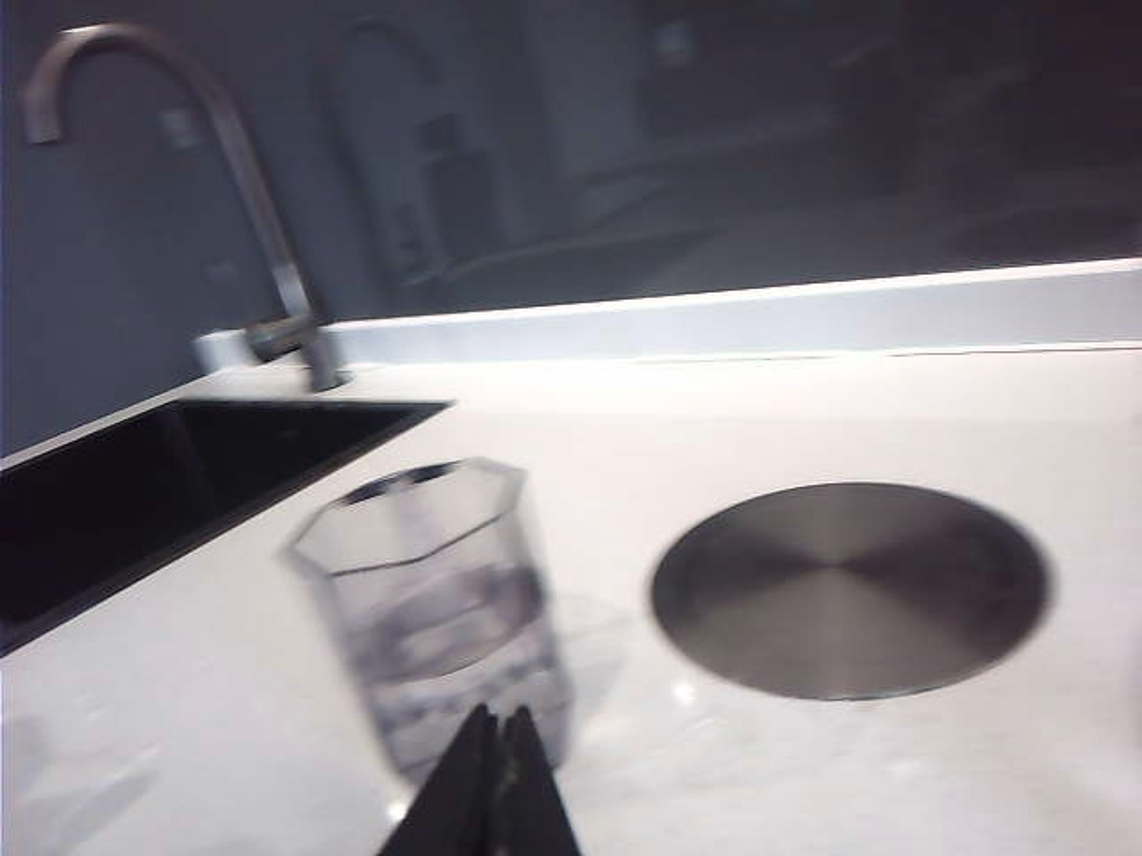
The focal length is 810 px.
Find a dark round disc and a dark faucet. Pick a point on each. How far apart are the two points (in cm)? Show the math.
Dark round disc: at (853, 589), depth ≈ 35.0 cm
Dark faucet: at (295, 330), depth ≈ 89.5 cm
Difference across the image ≈ 46.6 cm
Depth difference = 89.5 − 35.0 = 54.5 cm
Distance = √(difference across the image² + depth difference²) = √(46.6² + 54.5²) = 71.7 cm
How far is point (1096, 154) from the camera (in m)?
0.515
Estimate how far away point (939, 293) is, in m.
0.582
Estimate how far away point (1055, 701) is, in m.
0.271
